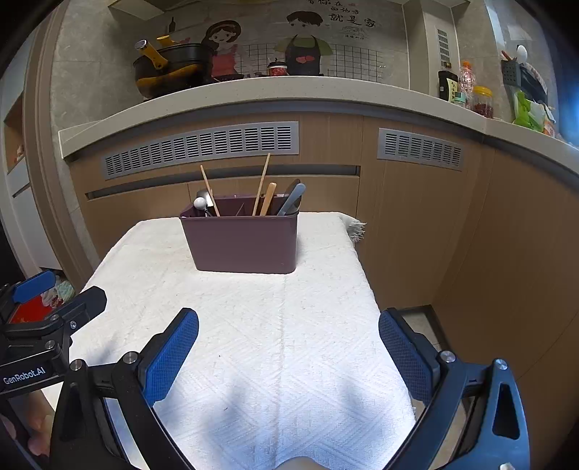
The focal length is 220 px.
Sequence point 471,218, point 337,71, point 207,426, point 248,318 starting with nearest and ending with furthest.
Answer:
point 207,426 < point 248,318 < point 471,218 < point 337,71

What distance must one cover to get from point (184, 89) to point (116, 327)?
0.734 metres

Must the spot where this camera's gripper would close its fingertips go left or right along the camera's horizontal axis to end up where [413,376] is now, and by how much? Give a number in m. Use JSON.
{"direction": "right", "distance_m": 0.048}

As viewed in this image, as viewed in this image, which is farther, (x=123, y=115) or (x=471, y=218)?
(x=471, y=218)

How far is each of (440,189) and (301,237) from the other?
0.434 metres

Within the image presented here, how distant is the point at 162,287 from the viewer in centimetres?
32.9

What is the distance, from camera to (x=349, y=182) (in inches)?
20.49

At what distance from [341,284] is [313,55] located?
3.319 ft

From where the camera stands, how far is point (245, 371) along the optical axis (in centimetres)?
21.7

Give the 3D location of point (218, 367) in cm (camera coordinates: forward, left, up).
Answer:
(22.0, 8.0, -14.0)

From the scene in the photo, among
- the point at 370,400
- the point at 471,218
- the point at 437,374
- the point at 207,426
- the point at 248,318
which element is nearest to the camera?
the point at 437,374

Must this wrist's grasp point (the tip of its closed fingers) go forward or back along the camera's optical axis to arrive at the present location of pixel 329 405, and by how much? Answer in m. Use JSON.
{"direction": "forward", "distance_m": 0.051}

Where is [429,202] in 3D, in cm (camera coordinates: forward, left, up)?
(53.6, -40.4, 12.4)

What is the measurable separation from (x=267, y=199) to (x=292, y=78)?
0.276 metres

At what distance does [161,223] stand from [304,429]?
1.854ft

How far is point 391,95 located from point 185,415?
25.56 inches

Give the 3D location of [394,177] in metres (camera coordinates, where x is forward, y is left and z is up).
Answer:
(0.506, -0.272, 0.175)

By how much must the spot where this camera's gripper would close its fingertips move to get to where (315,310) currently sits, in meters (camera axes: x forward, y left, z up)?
(0.163, -0.035, -0.052)

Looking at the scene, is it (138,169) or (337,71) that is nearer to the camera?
(138,169)

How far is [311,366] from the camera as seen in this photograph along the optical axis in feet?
0.729

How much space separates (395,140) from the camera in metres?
0.455

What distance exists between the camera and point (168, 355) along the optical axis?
0.242 feet

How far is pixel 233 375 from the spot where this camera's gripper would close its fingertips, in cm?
14.9

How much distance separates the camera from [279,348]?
24.4 centimetres

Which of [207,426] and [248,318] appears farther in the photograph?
[248,318]

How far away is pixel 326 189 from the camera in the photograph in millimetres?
532

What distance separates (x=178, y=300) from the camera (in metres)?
0.307
